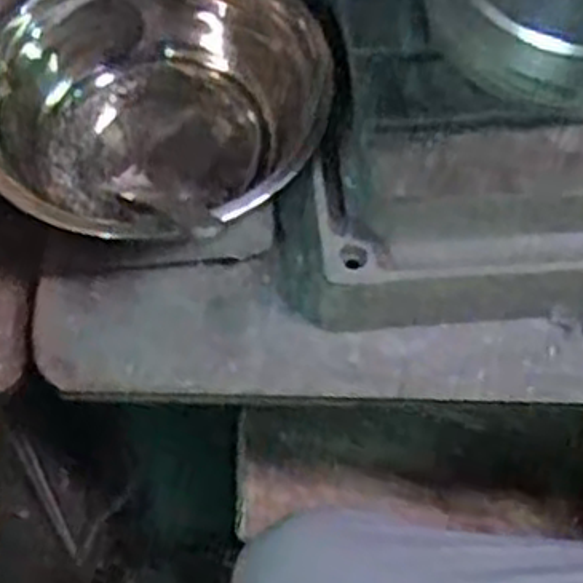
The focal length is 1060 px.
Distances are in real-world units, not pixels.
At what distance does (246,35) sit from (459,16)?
5.74 inches

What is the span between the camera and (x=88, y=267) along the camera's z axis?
26.69 inches

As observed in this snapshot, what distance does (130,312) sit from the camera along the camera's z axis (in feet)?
2.191

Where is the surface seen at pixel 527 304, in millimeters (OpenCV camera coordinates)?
(141, 8, 659)

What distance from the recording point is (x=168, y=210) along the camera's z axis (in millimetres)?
626

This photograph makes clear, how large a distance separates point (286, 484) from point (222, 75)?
0.347m

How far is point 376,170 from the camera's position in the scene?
654 millimetres

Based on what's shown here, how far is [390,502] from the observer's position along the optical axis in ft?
3.139

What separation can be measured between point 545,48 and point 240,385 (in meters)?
0.260

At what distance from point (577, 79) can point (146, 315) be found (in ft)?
0.954

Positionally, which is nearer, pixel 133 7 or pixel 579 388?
pixel 579 388

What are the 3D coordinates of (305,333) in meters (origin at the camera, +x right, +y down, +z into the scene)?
(0.008, 0.026, 0.661)

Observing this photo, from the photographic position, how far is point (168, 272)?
2.219 feet

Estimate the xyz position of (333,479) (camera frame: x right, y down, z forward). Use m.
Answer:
(0.035, 0.164, 0.926)

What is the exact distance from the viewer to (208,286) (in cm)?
67.6

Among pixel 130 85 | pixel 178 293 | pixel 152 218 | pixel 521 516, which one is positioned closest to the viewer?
pixel 152 218

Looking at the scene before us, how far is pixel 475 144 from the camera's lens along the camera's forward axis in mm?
655

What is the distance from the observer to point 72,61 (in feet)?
2.364

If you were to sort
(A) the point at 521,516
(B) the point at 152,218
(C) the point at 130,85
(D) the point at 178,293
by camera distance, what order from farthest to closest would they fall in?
(A) the point at 521,516, (C) the point at 130,85, (D) the point at 178,293, (B) the point at 152,218

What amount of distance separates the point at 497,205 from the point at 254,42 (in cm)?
20.2

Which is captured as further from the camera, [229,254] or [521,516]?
[521,516]

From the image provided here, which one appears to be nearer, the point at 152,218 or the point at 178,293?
the point at 152,218

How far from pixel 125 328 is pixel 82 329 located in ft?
0.089
